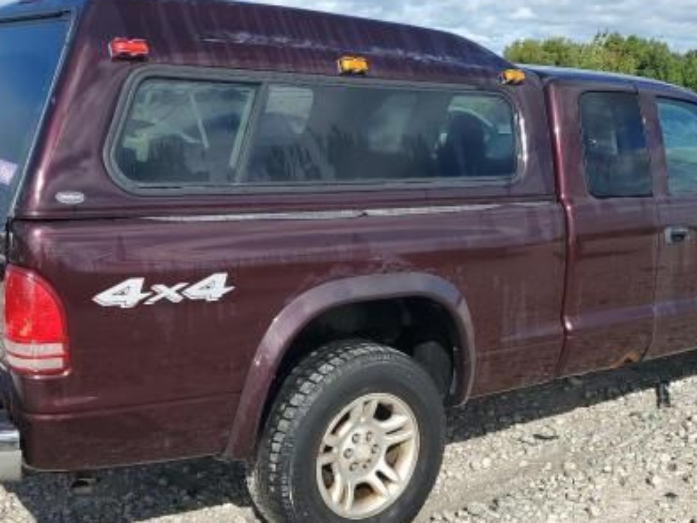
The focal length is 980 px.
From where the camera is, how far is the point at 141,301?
127 inches

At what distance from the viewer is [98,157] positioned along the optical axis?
3.23 metres

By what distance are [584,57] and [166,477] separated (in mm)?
76204

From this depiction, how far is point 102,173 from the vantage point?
10.6 feet

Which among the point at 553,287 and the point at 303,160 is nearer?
the point at 303,160

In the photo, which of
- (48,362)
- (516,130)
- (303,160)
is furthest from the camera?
(516,130)

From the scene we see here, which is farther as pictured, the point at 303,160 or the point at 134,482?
the point at 134,482

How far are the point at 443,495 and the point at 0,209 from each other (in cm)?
238

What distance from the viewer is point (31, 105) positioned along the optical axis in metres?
3.44

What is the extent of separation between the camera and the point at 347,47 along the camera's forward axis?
3871 mm

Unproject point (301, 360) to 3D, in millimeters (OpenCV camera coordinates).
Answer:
(-183, 384, 3819)

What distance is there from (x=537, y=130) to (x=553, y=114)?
13 centimetres

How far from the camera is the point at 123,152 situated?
3.28 m

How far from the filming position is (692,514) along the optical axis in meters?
4.27

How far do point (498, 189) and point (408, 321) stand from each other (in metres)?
0.69

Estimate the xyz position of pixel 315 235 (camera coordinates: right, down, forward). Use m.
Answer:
(-0.12, -0.09, 3.60)

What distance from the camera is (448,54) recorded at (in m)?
4.21

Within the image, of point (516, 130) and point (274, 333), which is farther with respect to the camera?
point (516, 130)

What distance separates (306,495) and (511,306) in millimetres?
1237

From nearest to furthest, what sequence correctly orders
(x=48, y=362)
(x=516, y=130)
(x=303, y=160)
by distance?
(x=48, y=362)
(x=303, y=160)
(x=516, y=130)

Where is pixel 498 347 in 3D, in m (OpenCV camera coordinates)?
(0.65, 0.37, 4.24)

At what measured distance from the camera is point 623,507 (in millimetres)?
4352

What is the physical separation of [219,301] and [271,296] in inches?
8.1
